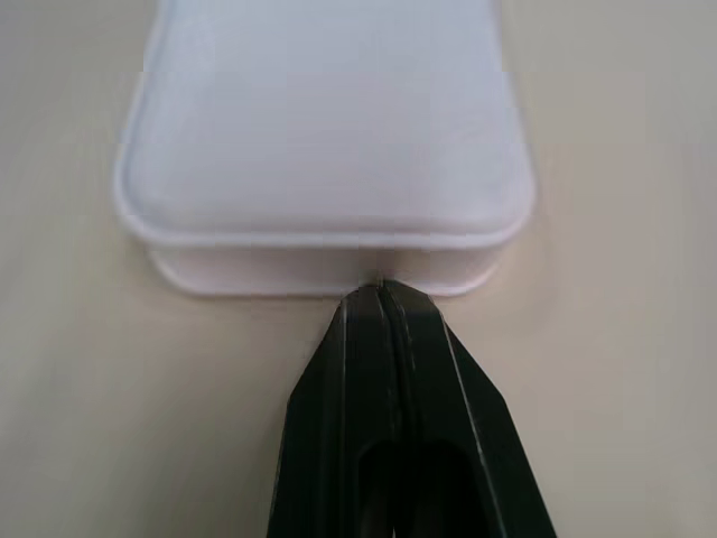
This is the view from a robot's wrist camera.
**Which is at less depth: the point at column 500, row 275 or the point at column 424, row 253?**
The point at column 424, row 253

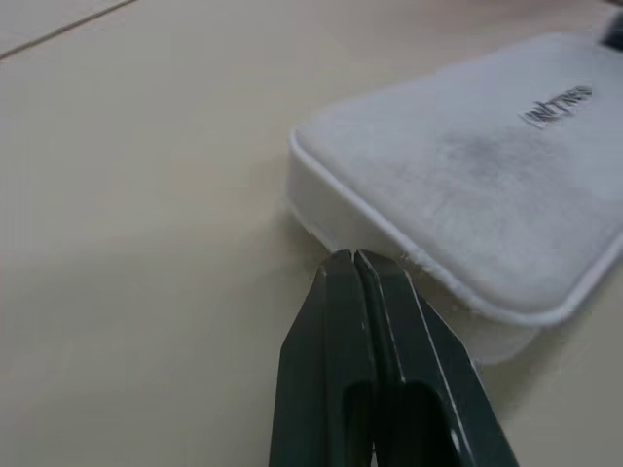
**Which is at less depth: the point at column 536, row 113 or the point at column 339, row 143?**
The point at column 339, row 143

